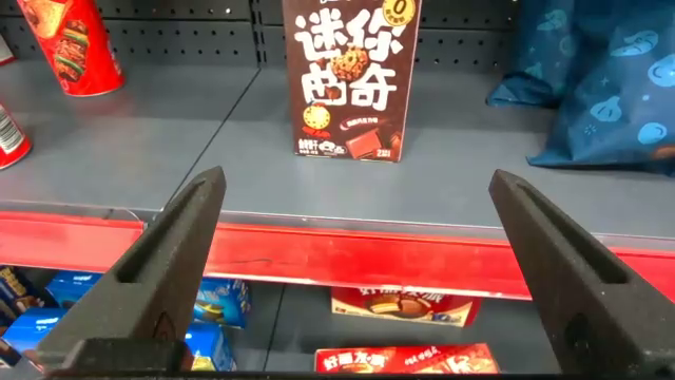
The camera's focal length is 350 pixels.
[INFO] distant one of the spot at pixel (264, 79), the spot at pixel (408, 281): the spot at pixel (264, 79)
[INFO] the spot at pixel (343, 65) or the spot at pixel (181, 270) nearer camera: the spot at pixel (181, 270)
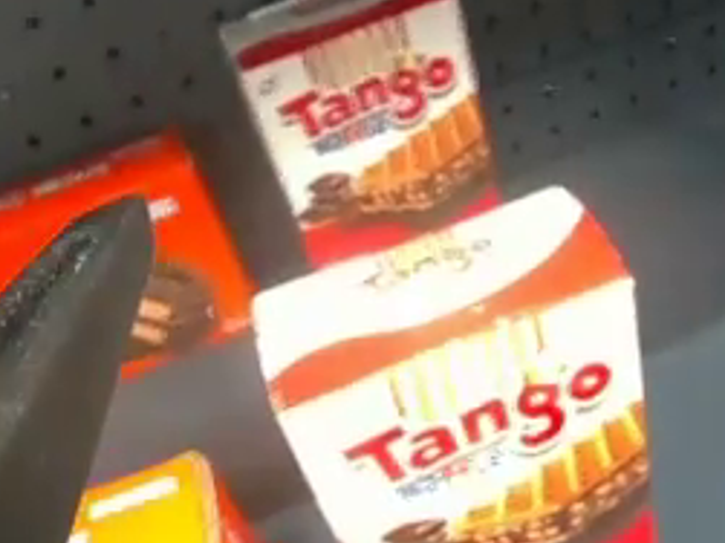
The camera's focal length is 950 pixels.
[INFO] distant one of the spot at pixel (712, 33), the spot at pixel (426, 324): the spot at pixel (712, 33)
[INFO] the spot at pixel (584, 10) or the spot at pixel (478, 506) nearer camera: the spot at pixel (478, 506)
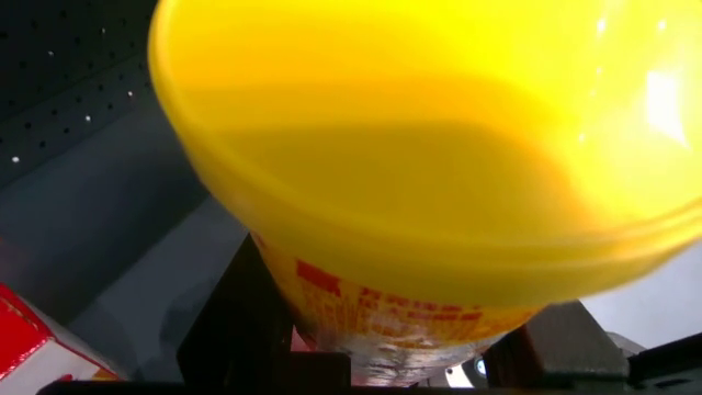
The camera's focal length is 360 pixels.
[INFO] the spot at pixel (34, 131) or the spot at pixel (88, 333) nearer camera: the spot at pixel (88, 333)
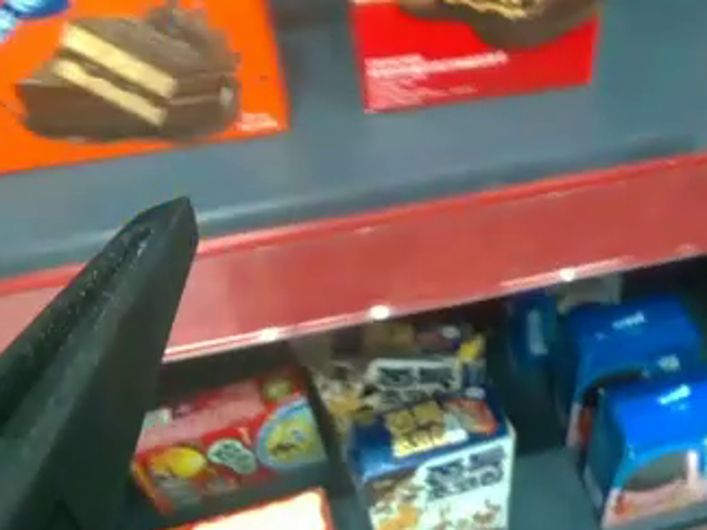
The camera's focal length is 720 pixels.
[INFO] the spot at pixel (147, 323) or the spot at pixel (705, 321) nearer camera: the spot at pixel (147, 323)
